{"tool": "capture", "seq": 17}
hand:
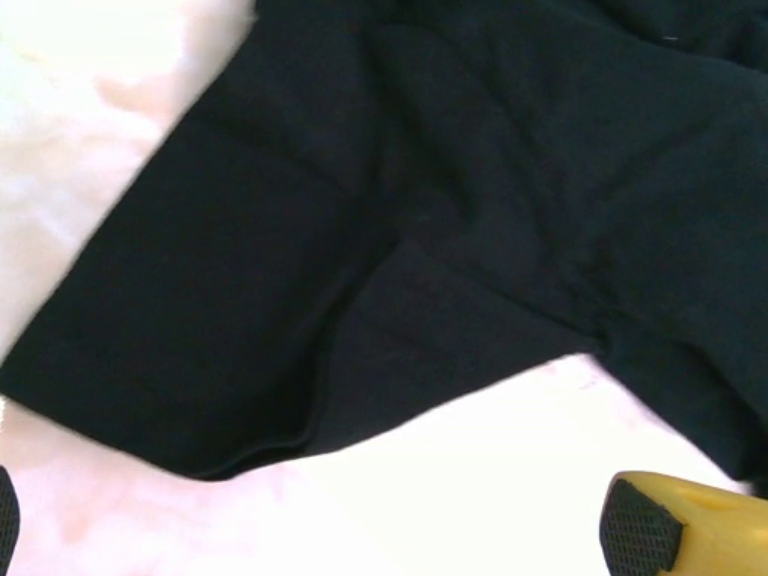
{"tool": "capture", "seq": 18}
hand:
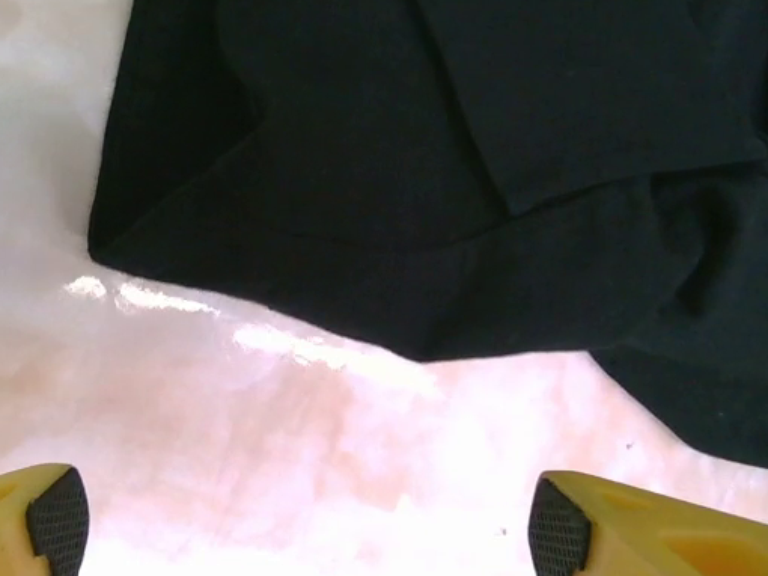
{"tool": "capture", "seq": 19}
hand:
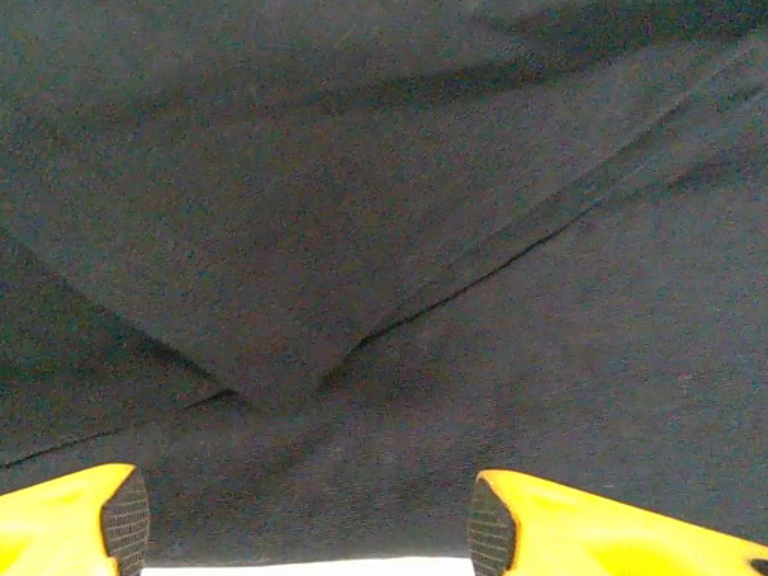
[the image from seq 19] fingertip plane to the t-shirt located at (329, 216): 2.3 inches.
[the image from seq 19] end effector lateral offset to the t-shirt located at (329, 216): Right by 0.2 inches.
